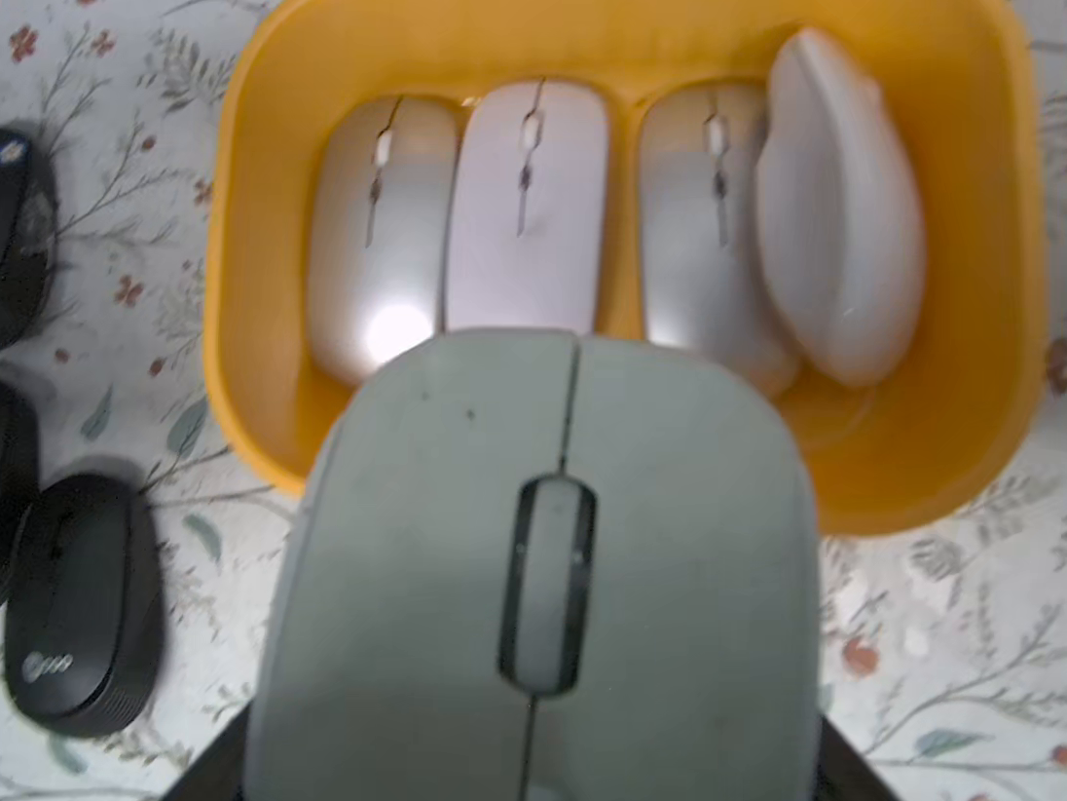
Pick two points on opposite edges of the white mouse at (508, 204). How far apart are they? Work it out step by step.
Physical size ≈ 5.7 cm
Edges: (453, 201), (604, 211)
Apparent size = √((604 − 453)² + (211 − 201)²) = 151 px
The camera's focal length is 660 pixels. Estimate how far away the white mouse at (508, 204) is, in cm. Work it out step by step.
Depth = focal length × physical size ÷ apparent size = 660 × 5.7 ÷ 151 = 24.9 cm
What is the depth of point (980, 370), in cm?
19.1
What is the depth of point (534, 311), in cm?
23.5
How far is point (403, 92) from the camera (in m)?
0.262
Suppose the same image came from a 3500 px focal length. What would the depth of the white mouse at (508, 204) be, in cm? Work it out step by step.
Depth = focal length × physical size ÷ apparent size = 3500 × 5.7 ÷ 151 = 132.1 cm
